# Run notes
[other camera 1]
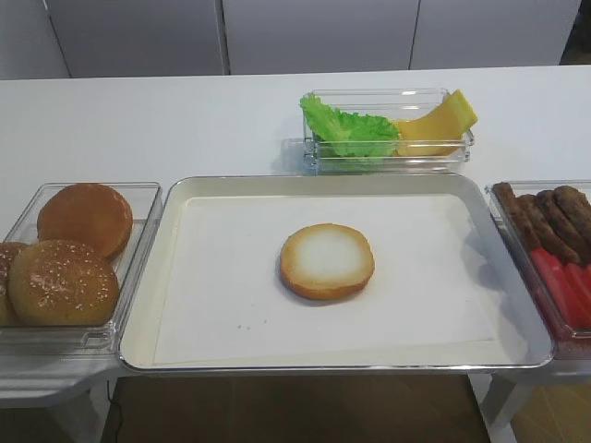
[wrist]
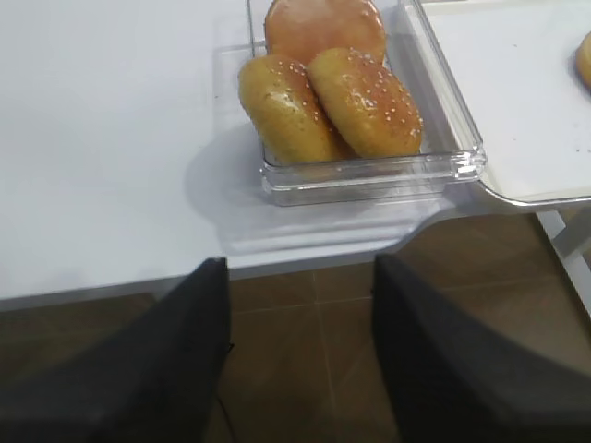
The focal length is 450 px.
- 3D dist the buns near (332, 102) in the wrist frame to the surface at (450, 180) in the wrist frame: 90 mm
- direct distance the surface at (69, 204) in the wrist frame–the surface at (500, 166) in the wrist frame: 312 mm
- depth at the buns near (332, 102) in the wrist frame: 256 mm
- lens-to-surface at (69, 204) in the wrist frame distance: 311 mm
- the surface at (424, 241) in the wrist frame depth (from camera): 1197 mm
